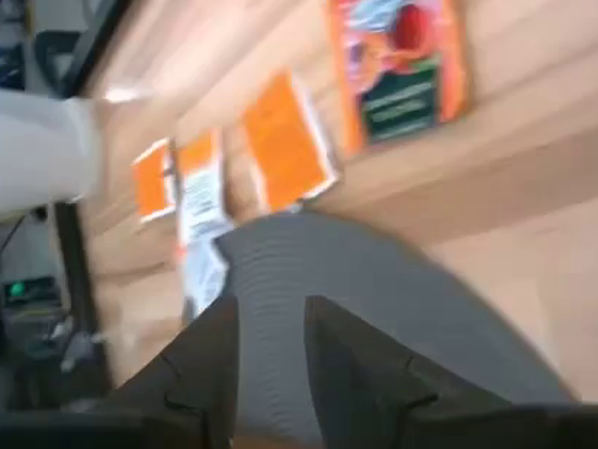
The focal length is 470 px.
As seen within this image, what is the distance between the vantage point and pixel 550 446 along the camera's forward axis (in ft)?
0.132

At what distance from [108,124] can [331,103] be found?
34.3 centimetres

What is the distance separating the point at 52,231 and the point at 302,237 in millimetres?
537

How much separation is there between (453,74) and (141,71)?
0.314 metres

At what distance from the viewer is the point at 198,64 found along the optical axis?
0.345 meters

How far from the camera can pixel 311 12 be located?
25.5 centimetres

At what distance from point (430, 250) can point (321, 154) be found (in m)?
0.078

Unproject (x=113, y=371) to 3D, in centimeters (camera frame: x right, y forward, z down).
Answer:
(-24.7, 59.4, 19.6)

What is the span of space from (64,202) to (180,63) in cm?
37.7

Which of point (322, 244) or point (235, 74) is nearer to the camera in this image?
point (322, 244)

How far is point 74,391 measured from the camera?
0.582m

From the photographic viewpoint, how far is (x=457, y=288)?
20.7 centimetres

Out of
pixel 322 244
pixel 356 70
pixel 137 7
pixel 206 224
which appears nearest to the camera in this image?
pixel 356 70

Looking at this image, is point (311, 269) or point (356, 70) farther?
point (311, 269)

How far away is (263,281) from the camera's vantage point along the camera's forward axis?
310mm

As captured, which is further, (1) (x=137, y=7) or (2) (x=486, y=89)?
(1) (x=137, y=7)

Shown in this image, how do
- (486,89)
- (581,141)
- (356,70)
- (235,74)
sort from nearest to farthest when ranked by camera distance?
1. (581,141)
2. (486,89)
3. (356,70)
4. (235,74)

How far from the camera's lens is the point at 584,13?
16.6 centimetres

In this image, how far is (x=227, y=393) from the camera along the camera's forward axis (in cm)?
7.7

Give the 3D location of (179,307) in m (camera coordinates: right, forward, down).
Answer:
(-0.111, 0.419, 0.076)

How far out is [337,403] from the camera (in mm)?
85

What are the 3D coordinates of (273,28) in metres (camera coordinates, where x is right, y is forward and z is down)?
(-0.016, 0.279, -0.115)

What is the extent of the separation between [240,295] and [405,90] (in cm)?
18.4
